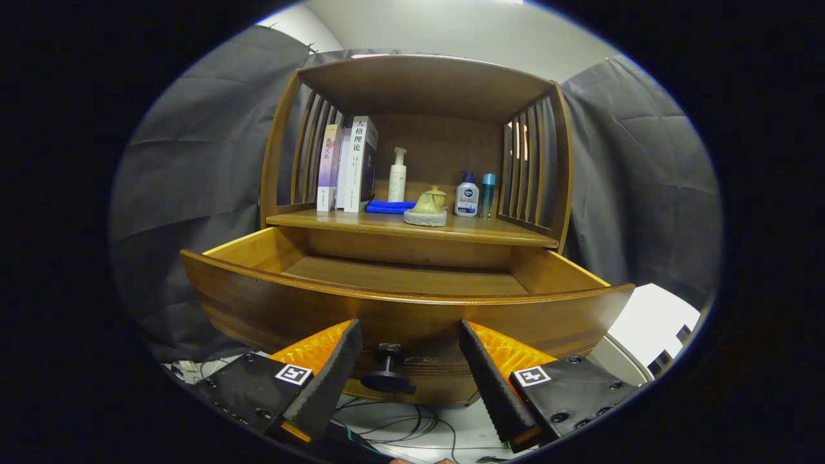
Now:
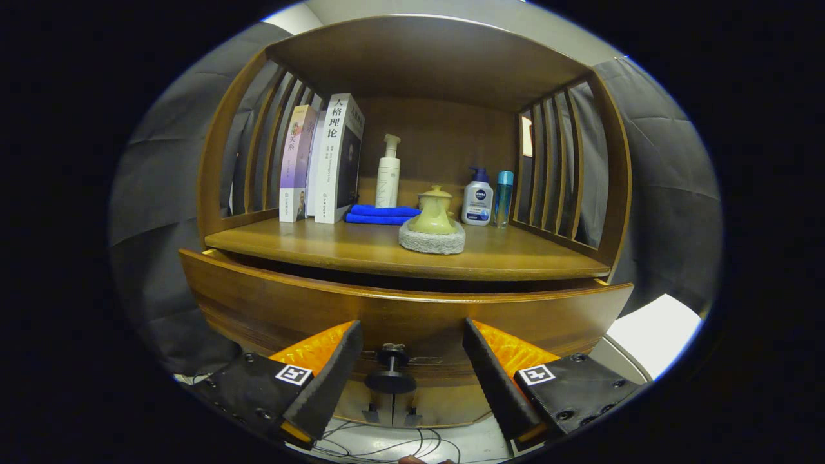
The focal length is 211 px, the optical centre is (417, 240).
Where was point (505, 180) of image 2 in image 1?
[489, 181]
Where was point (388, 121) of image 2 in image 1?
[397, 135]
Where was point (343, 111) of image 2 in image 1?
[364, 131]
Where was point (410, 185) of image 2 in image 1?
[415, 186]
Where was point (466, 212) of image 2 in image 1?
[458, 207]
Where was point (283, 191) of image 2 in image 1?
[321, 188]
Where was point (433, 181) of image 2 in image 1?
[433, 183]
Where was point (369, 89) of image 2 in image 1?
[382, 108]
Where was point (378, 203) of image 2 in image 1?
[389, 199]
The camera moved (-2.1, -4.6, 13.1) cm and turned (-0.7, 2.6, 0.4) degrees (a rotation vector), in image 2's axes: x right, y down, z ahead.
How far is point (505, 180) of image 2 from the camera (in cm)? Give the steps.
In image 1: (489, 181)
Lens distortion: too large to triangulate
Estimated depth ≈ 40.6 cm
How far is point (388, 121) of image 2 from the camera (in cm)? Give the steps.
In image 1: (397, 135)
Lens distortion: too large to triangulate
Estimated depth ≈ 44.4 cm
